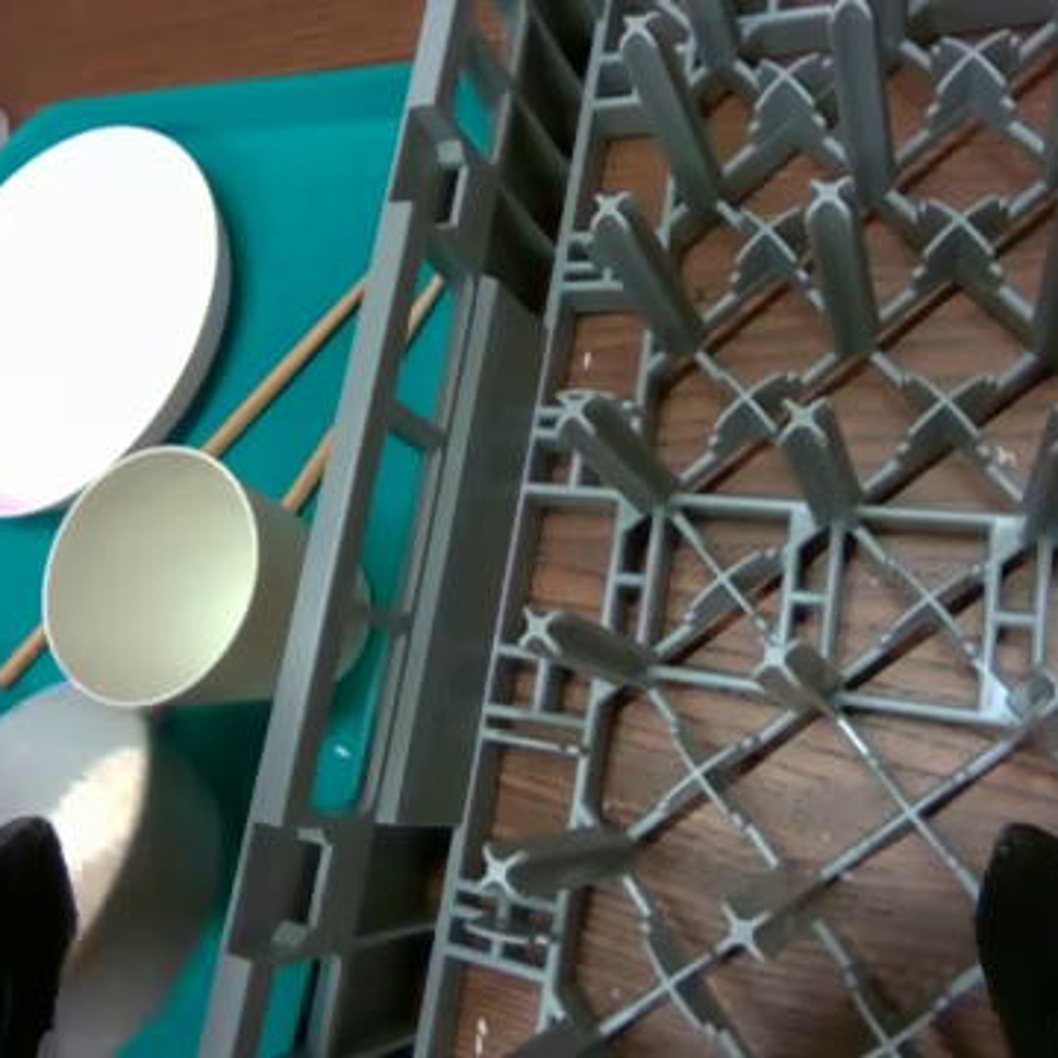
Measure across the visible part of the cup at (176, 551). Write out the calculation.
Physical size ≈ 7.3 cm
Edge pixels: (148, 708), (195, 450)
Size in the image = √((195 − 148)² + (708 − 450)²) = 262 px
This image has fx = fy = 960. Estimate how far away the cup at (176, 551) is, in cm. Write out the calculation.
Distance = focal length × physical size / size in the image = 960 × 7.3 / 262 = 26.7 cm
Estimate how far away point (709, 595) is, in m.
0.274
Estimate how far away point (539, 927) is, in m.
0.270
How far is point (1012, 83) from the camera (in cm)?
28.6
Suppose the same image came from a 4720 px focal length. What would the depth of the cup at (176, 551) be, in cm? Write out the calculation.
Distance = focal length × physical size / size in the image = 4720 × 7.3 / 262 = 131.5 cm
